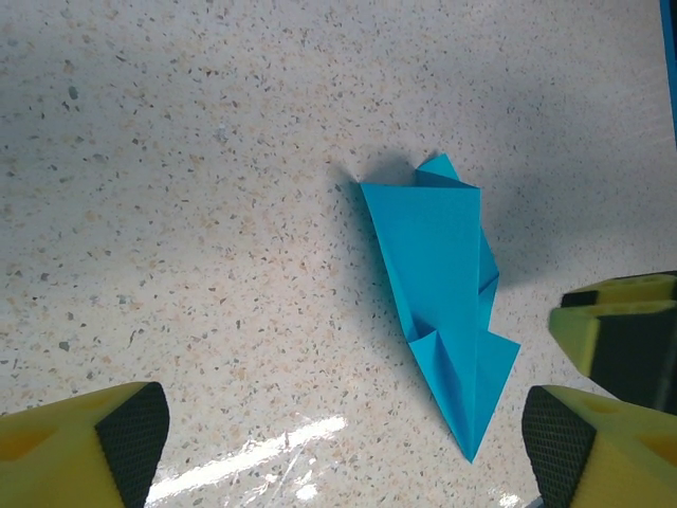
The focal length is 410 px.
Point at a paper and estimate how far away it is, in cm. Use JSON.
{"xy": [442, 272], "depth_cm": 23.8}
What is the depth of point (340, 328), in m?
0.24
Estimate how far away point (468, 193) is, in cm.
21.5
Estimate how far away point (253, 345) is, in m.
0.21
